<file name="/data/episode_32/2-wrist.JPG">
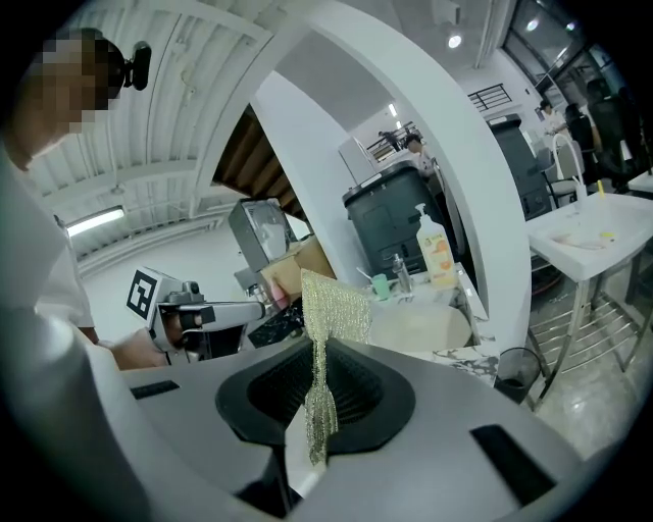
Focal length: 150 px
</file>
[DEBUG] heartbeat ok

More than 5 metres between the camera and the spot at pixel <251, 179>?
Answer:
no
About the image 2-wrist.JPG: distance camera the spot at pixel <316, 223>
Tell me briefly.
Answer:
Depth: 1.08 metres.
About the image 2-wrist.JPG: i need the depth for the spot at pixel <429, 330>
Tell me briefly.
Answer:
About 0.47 metres from the camera.
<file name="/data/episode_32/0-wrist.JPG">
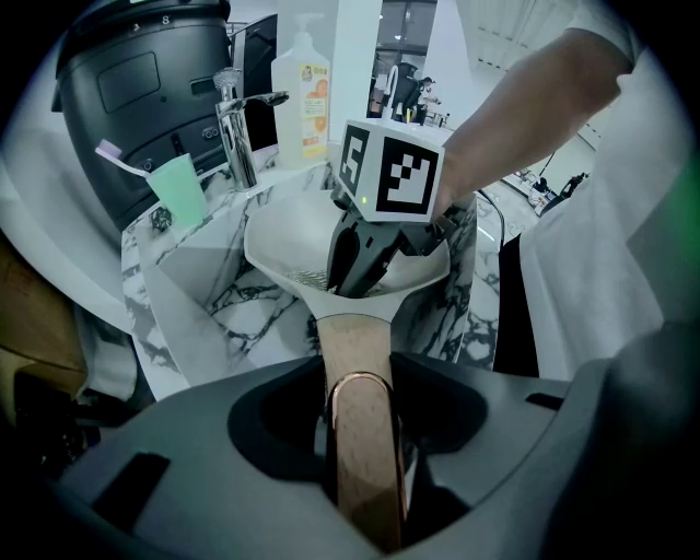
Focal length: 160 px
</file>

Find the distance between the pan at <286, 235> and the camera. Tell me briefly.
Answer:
Roughly 0.30 metres.
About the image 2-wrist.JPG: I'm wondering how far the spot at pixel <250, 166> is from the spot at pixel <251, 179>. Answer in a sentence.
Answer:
The distance is about 0.26 metres.
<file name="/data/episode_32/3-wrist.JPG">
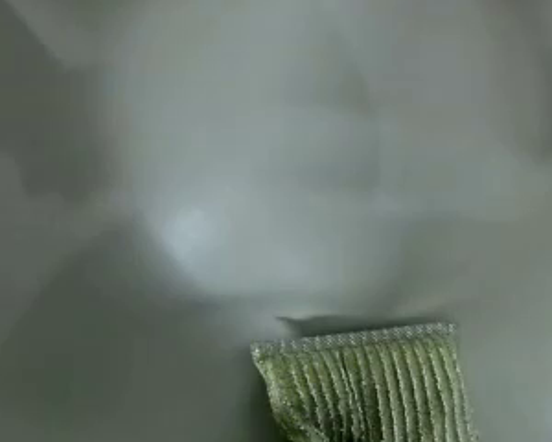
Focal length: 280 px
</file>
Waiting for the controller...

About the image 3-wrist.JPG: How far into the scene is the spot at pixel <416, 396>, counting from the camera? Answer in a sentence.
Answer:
The depth is 0.08 metres.
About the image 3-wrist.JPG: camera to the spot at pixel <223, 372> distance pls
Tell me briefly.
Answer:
Roughly 0.09 metres.
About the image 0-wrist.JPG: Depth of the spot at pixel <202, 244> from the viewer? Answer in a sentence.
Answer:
The depth is 0.20 metres.
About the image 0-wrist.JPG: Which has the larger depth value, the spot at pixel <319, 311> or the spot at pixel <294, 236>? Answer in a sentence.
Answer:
That's the spot at pixel <294, 236>.
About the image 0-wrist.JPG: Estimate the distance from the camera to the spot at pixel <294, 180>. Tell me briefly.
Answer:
0.29 metres from the camera.
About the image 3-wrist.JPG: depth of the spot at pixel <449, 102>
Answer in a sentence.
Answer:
The depth is 0.10 metres.
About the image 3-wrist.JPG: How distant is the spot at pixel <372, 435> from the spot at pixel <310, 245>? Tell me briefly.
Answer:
roughly 0.08 metres
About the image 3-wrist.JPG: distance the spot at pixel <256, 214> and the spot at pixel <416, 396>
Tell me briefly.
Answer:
~0.10 metres
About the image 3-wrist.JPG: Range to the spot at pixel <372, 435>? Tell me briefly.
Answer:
Somewhere near 0.08 metres.
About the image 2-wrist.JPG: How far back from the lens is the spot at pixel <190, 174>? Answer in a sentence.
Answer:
It's roughly 1.54 metres from the lens.
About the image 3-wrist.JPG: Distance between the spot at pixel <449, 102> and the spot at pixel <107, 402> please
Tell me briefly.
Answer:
About 0.17 metres apart.
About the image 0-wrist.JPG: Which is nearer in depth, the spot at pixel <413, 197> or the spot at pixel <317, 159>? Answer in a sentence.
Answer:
The spot at pixel <413, 197> is closest.
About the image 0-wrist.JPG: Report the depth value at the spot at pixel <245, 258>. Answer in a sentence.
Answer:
It's about 0.29 metres away.
